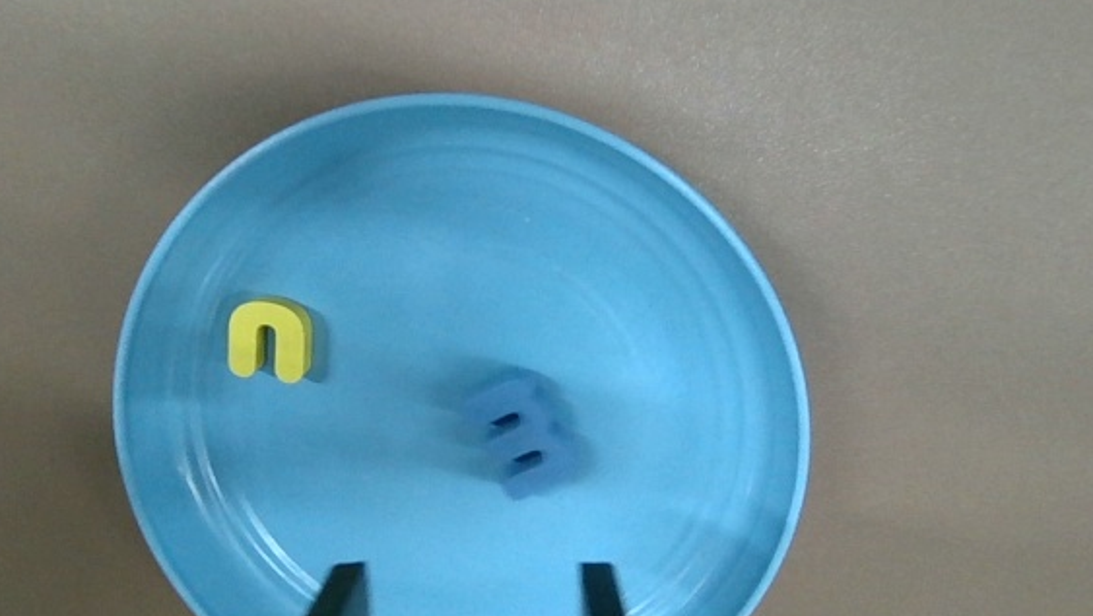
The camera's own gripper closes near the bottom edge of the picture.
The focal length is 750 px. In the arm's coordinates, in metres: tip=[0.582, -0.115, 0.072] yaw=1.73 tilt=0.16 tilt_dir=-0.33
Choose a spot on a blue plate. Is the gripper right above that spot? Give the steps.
Blue plate: pixel (713, 321)
Spot straight below the gripper: (501, 467)
Gap right in the image ≈ 0.062 m
Gap up in the image ≈ 0.044 m
Image right, in the arm's axes = (cos(yaw), sin(yaw)) = (cos(1.73), sin(1.73)) = (-0.159, 0.987)
Image up, in the arm's axes = (-sin(yaw), cos(yaw)) = (-0.987, -0.159)
Move = gap right * image right + gap up * image up = 0.062 * (-0.159, 0.987) + 0.044 * (-0.987, -0.159) = (-0.053, 0.054) m
Target = tip + move = (0.582, -0.115) + (-0.053, 0.054) = (0.529, -0.061) m
Length of the move = sqrt((-0.053)^2 + 0.054^2) = 0.076 m
Lined up (within 0.02 m)? 0.076 >= 0.02, so no
